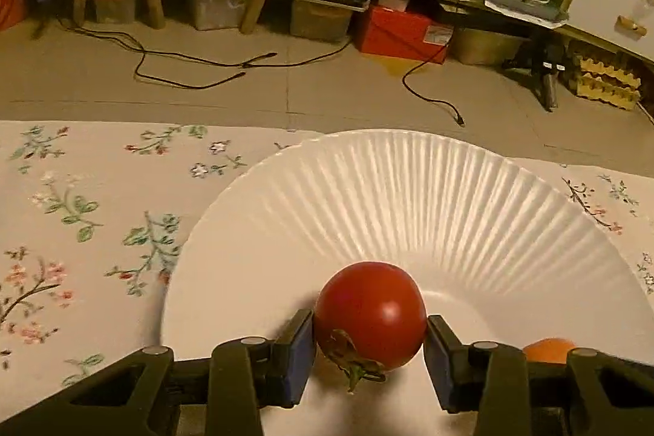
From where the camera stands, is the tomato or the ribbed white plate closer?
the tomato
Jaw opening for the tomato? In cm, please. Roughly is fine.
4 centimeters
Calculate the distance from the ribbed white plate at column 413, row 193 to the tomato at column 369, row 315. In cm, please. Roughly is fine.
10 centimeters
